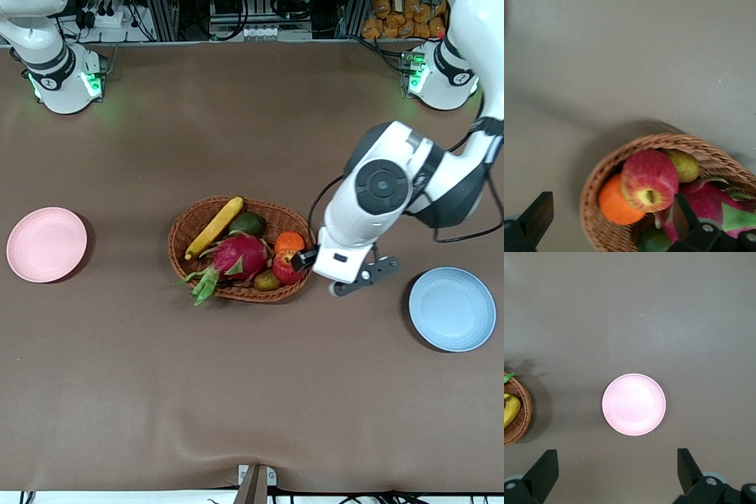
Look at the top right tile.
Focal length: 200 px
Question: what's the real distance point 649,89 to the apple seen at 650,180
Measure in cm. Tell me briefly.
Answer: Straight line: 14.6 cm.

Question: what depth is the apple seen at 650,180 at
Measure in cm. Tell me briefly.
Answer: The depth is 22.3 cm.

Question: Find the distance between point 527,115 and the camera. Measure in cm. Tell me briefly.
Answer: Looks like 31.5 cm.

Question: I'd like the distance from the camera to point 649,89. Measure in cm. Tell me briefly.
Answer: Maybe 31.3 cm.

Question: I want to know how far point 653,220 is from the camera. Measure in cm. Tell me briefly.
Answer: About 34.8 cm from the camera.

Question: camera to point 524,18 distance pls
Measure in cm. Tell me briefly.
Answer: Around 27.9 cm.

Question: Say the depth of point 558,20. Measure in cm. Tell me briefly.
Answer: About 28.3 cm.

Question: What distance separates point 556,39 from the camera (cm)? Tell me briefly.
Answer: Point 556,39 sits about 28.9 cm away.

